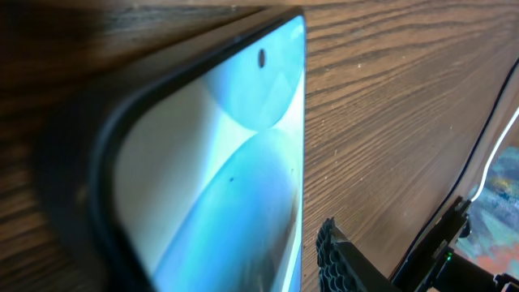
For the jaws to reach the phone, they need to travel 1.5 cm left, 4.0 cm up and 1.4 cm back.
